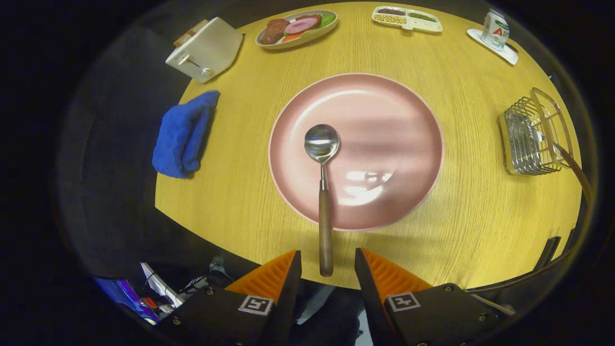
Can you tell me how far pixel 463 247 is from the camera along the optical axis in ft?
0.45

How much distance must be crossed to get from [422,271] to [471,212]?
9.8cm

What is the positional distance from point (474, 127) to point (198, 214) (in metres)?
0.47

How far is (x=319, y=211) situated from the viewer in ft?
0.62

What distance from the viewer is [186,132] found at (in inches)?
10.91

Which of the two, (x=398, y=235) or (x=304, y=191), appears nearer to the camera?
(x=398, y=235)

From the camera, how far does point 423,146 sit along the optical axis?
17.6cm

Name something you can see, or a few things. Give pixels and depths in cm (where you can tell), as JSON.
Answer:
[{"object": "blue cloth", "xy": [184, 135], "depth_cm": 27.5}, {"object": "spoon", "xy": [323, 190], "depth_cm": 19.7}, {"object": "pink plate", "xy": [391, 139], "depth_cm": 19.7}, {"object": "toaster", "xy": [206, 49]}, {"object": "wire cutlery holder", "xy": [532, 136]}, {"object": "counter", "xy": [233, 195], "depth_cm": 27.4}]

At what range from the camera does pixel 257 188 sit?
0.851ft

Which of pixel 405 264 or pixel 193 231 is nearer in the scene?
pixel 405 264

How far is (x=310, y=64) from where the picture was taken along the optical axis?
275 mm

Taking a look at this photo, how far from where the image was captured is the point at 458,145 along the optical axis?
0.539ft

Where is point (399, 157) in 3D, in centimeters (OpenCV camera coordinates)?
(10.3, -2.2, 18.9)

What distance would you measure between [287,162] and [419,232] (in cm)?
18.6

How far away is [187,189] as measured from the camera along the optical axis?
32.9cm

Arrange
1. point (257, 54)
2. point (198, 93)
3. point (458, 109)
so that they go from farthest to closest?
point (198, 93) > point (257, 54) > point (458, 109)

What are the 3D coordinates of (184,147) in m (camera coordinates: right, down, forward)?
(-0.228, -0.057, 0.283)

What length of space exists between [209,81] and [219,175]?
12.77 inches
